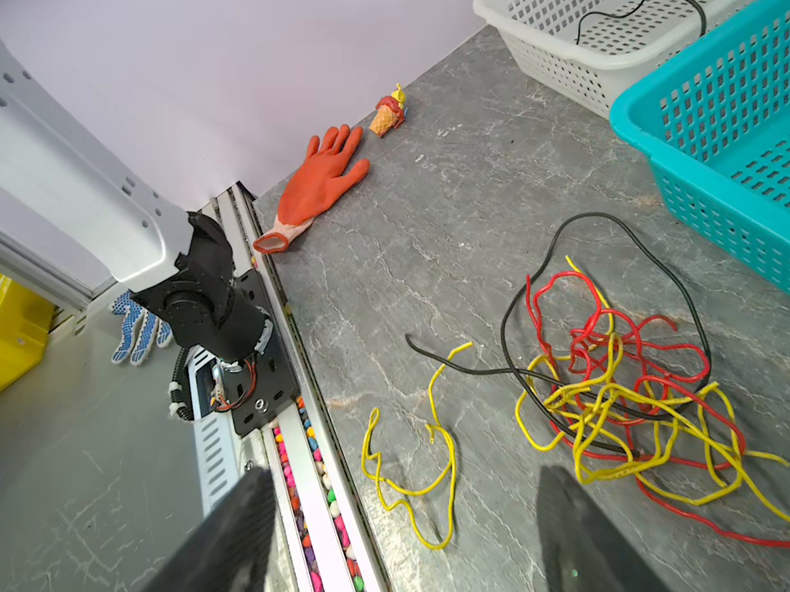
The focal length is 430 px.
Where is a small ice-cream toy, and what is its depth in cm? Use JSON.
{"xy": [391, 108], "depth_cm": 60.5}
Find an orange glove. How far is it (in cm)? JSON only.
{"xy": [319, 183], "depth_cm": 58.5}
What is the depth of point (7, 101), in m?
0.26
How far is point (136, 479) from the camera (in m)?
0.44
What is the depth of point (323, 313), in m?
0.47
